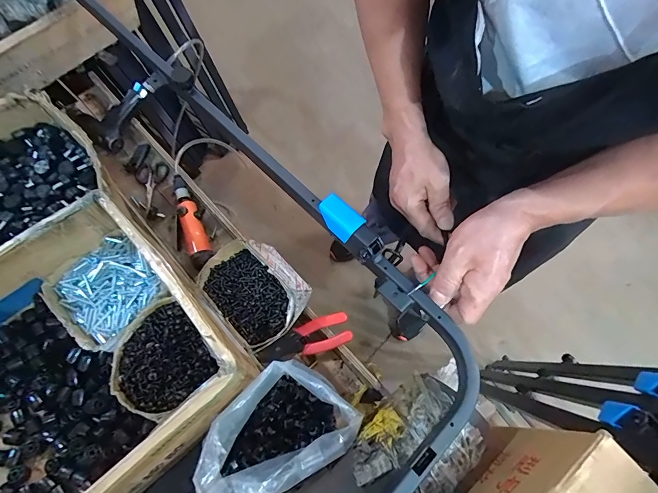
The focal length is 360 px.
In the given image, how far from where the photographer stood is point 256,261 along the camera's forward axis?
2.058 feet

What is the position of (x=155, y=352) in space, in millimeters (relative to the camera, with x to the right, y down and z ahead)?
(-255, 156, 527)

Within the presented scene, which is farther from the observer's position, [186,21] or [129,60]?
[186,21]

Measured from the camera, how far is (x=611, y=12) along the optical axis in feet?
0.800

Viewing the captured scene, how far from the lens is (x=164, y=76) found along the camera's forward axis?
21.79 inches

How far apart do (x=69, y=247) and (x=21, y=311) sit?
139 mm

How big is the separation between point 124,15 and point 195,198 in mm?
473

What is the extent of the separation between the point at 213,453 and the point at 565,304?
4.663ft

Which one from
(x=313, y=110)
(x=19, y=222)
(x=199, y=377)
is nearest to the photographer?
(x=199, y=377)

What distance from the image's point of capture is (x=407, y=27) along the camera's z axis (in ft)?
1.407

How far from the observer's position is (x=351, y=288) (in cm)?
132.9

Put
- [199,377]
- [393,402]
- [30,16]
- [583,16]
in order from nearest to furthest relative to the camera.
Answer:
[583,16] < [393,402] < [199,377] < [30,16]

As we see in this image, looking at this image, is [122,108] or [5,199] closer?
[5,199]

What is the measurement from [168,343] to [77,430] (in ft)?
0.550

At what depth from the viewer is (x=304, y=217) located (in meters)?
1.526

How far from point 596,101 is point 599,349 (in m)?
1.397

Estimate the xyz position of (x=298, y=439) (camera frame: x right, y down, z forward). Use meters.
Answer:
(-0.042, 0.264, 0.490)

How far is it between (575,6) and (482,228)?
0.645 feet

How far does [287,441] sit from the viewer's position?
48.5 cm

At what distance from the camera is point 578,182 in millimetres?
362

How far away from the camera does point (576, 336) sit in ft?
4.417

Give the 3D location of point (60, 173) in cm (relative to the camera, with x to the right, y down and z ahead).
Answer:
(-50.0, -13.6, 66.7)

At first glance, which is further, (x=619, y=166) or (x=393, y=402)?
(x=393, y=402)
